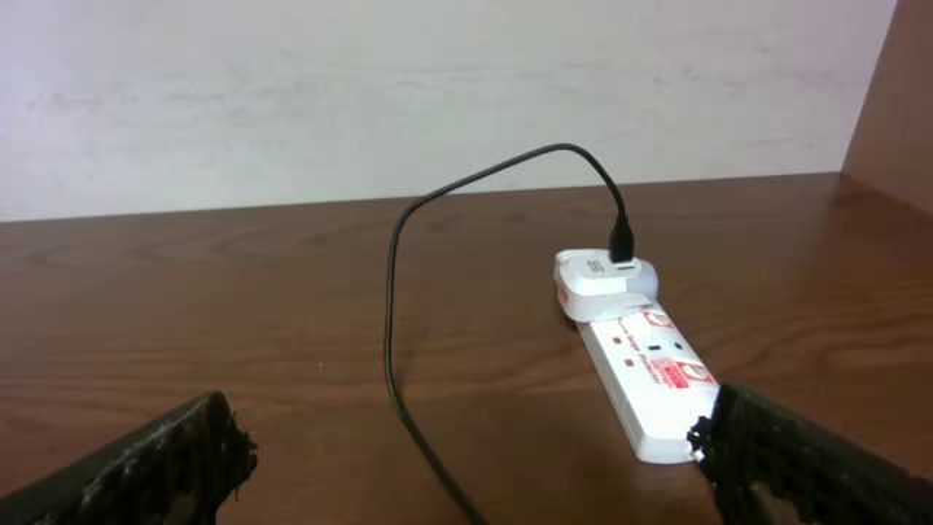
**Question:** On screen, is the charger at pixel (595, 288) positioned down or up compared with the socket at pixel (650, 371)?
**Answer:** up

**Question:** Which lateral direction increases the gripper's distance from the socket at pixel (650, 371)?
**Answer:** left

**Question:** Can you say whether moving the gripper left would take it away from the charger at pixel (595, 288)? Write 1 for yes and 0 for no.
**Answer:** 1

